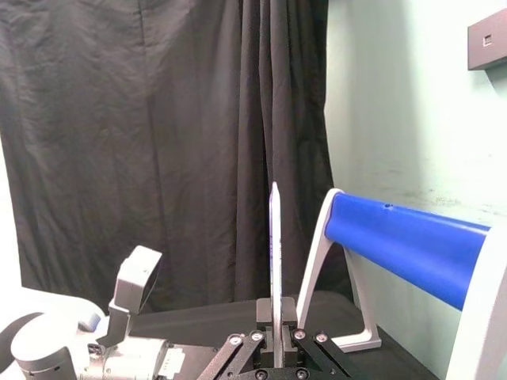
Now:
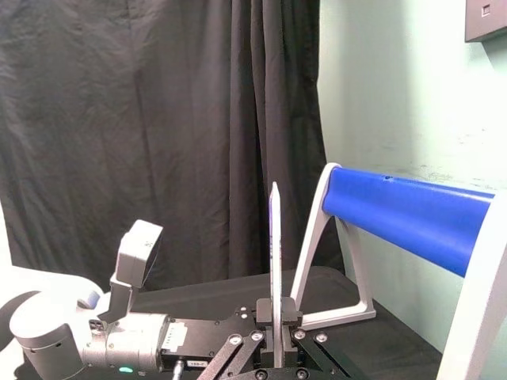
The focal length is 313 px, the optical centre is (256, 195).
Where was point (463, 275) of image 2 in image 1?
[460, 309]
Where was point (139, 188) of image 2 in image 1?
[148, 208]
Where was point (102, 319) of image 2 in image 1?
[100, 343]
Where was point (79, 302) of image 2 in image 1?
[80, 324]
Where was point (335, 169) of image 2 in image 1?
[337, 195]
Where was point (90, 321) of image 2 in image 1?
[89, 345]
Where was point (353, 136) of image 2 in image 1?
[360, 159]
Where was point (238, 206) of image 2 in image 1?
[244, 227]
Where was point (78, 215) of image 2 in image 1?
[88, 234]
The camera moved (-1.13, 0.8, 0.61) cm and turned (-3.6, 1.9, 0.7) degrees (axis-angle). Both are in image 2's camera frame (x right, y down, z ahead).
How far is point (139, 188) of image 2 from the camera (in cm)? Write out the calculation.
Match in image 1: (148, 208)
Lens distortion: small
With the camera's turn undone = (148, 208) rotated by (3.6, -1.9, -0.7) degrees = (136, 190)
Parallax in x = 136 - 139 = -3 px, too small to triangulate
Depth ≈ 121.0 cm
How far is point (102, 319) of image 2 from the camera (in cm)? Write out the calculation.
Match in image 1: (100, 343)
Lens distortion: small
With the camera's turn undone = (100, 343) rotated by (3.6, -1.9, -0.7) degrees = (93, 324)
Parallax in x = 93 - 102 = -9 px, too small to triangulate
Depth ≈ 29.6 cm
